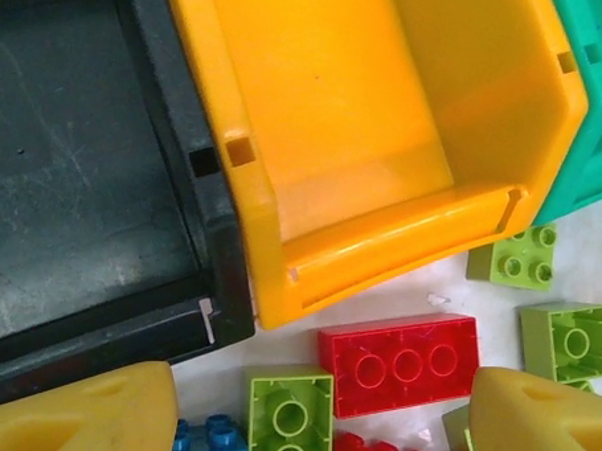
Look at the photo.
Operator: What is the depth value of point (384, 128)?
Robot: Approx. 231 mm
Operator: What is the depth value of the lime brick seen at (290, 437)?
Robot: Approx. 201 mm
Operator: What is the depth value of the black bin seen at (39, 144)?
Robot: Approx. 197 mm
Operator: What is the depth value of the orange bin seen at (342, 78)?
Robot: Approx. 228 mm
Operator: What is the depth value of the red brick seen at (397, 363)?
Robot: Approx. 211 mm
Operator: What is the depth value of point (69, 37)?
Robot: Approx. 202 mm
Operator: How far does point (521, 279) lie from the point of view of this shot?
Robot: Approx. 227 mm
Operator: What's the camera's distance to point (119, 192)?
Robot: Approx. 203 mm
